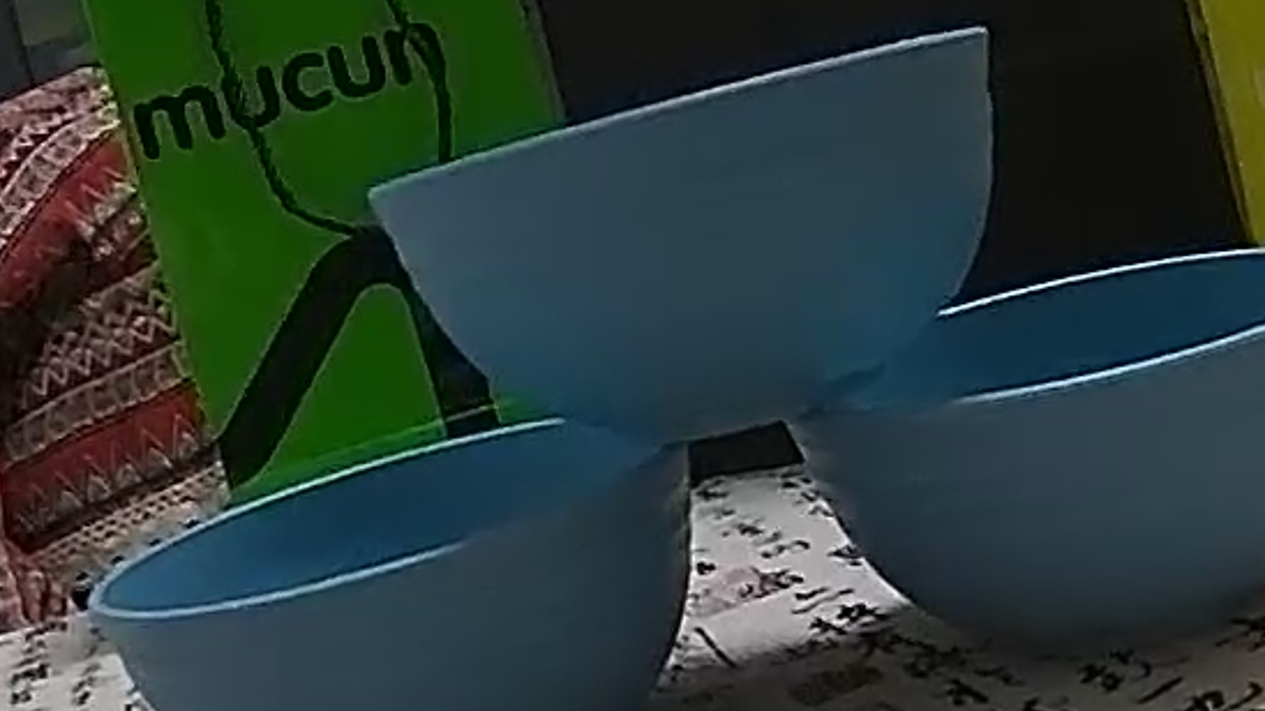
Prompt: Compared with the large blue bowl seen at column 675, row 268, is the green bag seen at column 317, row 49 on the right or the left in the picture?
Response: left

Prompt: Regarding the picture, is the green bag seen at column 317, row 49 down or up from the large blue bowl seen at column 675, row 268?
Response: up

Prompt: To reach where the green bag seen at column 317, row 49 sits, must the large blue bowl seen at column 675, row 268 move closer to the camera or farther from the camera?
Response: farther

